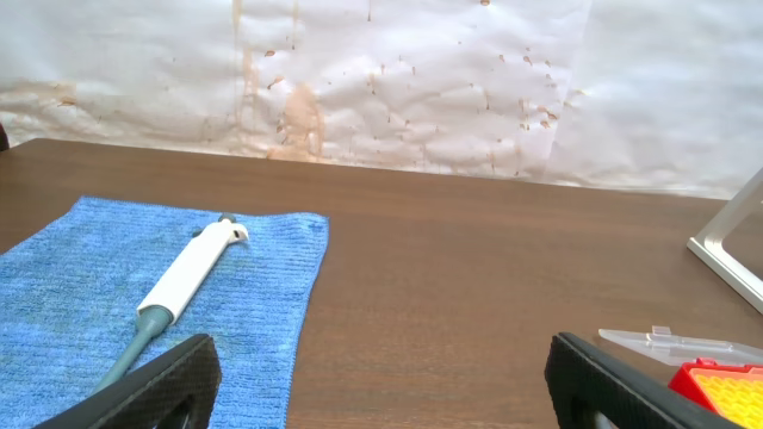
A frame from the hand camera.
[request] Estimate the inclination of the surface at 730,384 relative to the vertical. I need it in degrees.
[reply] 89°
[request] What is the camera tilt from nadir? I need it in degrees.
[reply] 60°
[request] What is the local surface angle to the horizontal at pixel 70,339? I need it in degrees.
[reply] 0°
